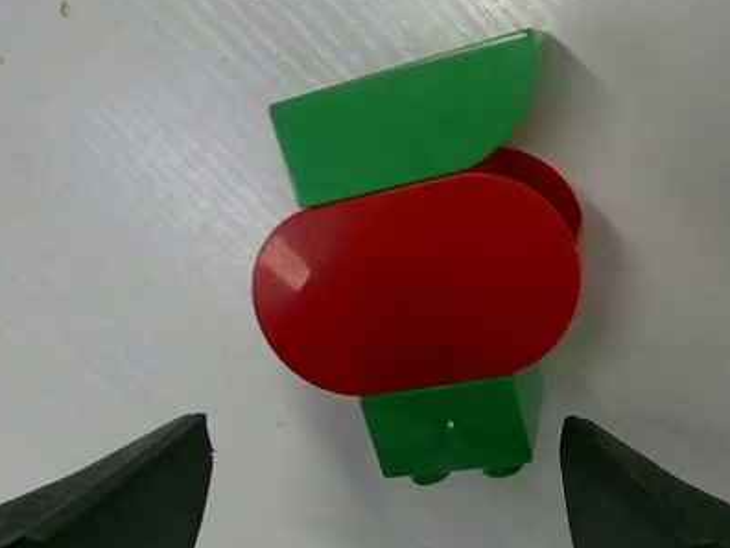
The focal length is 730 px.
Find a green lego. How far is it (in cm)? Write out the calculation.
Position in the image: (424, 119)
Edge pixels: (286, 160), (532, 88)
Size in the image = √((532 - 286)² + (160 - 88)²) = 256 px
True size ≈ 4.4 cm
Distance = focal length · true size / size in the image = 730 · 4.4 / 256 = 12.5 cm
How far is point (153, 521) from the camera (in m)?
0.117
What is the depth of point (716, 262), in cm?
14.8
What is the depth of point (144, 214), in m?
0.176
